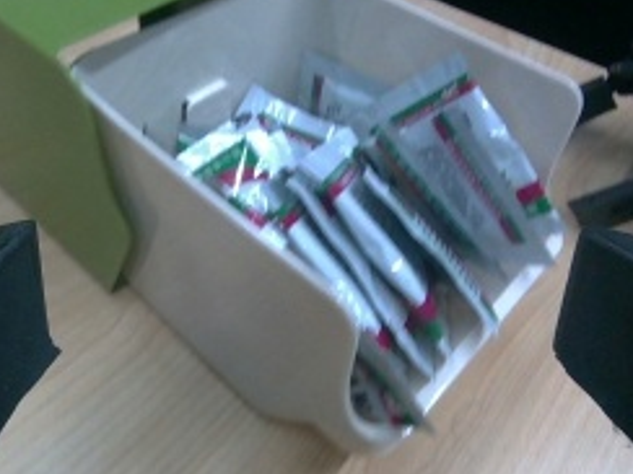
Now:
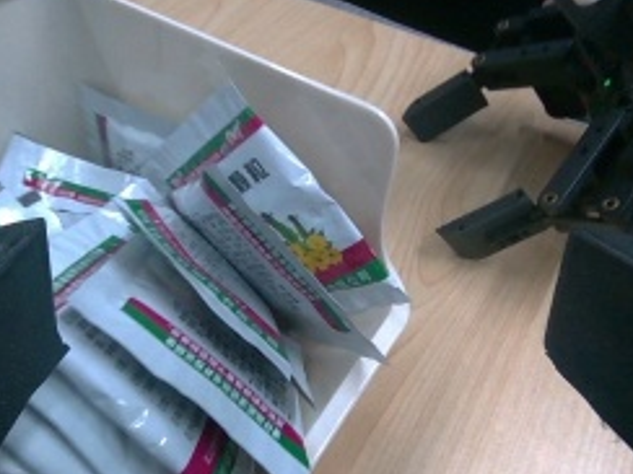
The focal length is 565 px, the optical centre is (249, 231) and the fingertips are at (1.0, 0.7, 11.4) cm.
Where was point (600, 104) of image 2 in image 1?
out of view
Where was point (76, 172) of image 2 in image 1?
[292, 117]
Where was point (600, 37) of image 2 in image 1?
out of view
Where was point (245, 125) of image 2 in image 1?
[462, 86]
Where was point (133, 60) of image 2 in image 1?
[361, 35]
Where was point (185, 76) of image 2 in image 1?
[411, 47]
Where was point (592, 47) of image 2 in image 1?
out of view
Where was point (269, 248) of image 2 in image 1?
[473, 175]
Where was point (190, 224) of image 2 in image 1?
[407, 155]
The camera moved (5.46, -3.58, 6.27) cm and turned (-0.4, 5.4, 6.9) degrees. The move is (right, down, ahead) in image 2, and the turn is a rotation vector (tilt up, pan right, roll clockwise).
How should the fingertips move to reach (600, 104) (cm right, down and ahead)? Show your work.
Match in image 1: out of view, so can't triangulate
Estimated depth: about 22.7 cm
Right of the camera: about 14.3 cm
Down from the camera: about -5.1 cm
From the fingertips = (right, down, depth) - fingertips = (14.3, -5.1, 22.7) - (1.0, 0.7, 11.4) = (13.3, -5.8, 11.3) cm
Between the fingers? no
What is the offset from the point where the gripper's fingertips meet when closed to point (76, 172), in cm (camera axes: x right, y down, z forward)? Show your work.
Match in image 1: (292, 117)
Lens distortion: small
With the camera's turn undone = (292, 117) rotated by (0.4, -5.4, -6.9) degrees = (225, 112)
Shift in x = 225 - 76 = 149 px
Pixels from centre = 225 - 249 = -24 px
Depth = (focal length * move right - pixels from centre * move ahead) / shift = (565 * 5.46 - (-24) * 6.27) / 149 = (3084.9 - (-150.48)) / 149 = 3235.38 / 149 = 21.7 cm
Right of the camera = (x - centre x) * depth / focal length = (76 - 249) * 21.7 / 565 = -6.6 cm
Down from the camera = (y - centre y) * depth / focal length = (172 - 231) * 21.7 / 565 = -2.3 cm
From the fingertips = (right, down, depth) - fingertips = (-6.6, -2.3, 21.7) - (1.0, 0.7, 11.4) = (-7.6, -3.0, 10.3) cm
Between the fingers? no
